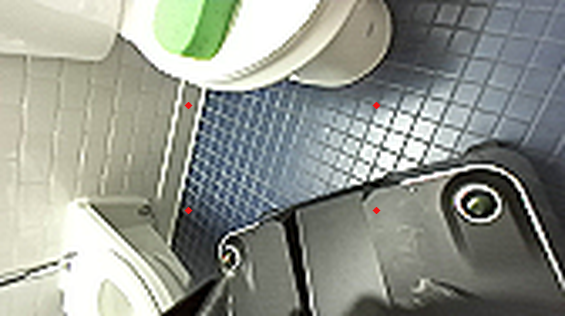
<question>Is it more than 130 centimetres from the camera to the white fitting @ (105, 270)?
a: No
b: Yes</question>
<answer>a</answer>
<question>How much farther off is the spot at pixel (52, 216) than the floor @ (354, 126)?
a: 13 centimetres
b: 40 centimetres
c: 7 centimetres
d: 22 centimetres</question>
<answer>a</answer>
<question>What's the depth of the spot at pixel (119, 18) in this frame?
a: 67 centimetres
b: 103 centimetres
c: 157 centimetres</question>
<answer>a</answer>
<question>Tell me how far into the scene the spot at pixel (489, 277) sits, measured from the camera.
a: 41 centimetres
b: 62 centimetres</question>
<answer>a</answer>
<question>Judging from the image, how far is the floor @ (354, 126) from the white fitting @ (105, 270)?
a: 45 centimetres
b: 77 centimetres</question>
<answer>b</answer>
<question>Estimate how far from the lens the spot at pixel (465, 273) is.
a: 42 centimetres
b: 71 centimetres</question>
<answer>a</answer>
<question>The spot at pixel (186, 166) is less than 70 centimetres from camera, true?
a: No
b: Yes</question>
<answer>a</answer>
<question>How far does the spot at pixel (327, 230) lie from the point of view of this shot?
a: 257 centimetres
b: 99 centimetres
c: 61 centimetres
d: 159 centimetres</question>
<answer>c</answer>
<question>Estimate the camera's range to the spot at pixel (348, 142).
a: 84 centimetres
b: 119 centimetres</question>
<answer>a</answer>
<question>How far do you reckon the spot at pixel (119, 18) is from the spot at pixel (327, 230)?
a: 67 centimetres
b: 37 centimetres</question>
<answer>a</answer>
